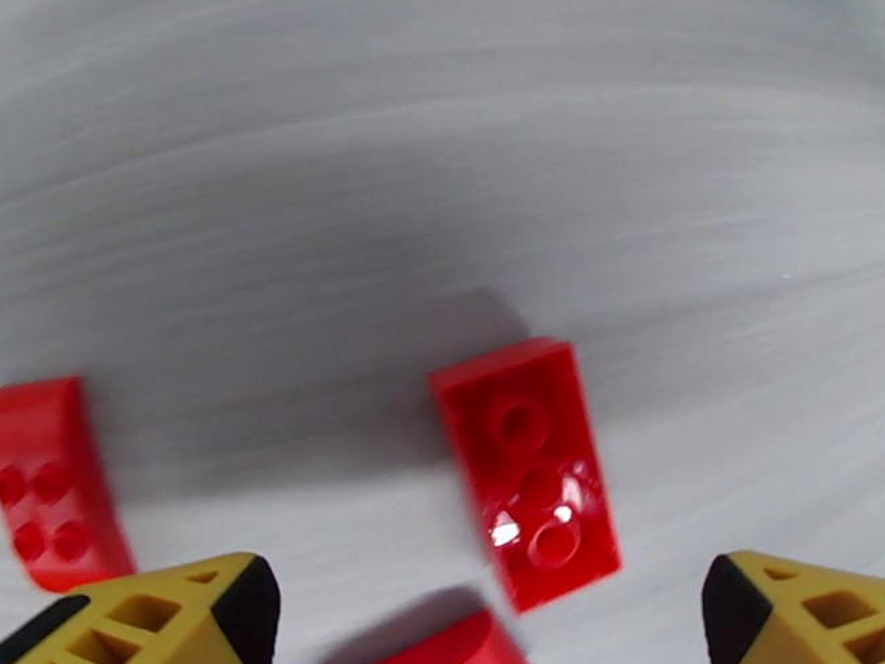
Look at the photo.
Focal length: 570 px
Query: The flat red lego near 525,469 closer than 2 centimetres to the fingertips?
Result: No.
